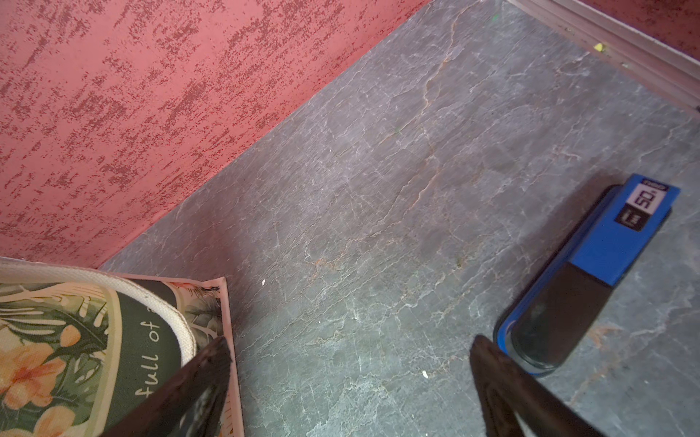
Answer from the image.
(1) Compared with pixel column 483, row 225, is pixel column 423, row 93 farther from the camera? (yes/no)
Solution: Yes
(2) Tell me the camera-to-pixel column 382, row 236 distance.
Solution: About 28.5 cm
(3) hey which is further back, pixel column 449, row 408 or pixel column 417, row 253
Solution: Pixel column 417, row 253
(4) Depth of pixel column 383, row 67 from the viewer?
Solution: About 39.0 cm
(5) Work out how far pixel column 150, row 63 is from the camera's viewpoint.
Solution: About 37.1 cm
